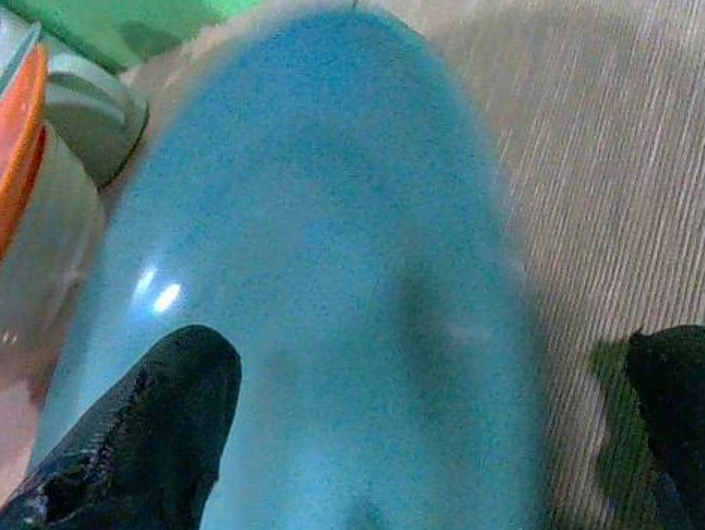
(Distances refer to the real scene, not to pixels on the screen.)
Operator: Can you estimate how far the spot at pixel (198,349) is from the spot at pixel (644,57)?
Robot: 12.3 centimeters
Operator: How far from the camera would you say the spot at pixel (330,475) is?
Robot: 13.7 centimeters
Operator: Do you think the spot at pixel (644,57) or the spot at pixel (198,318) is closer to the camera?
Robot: The spot at pixel (644,57)
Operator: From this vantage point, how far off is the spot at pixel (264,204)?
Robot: 19.5 centimeters
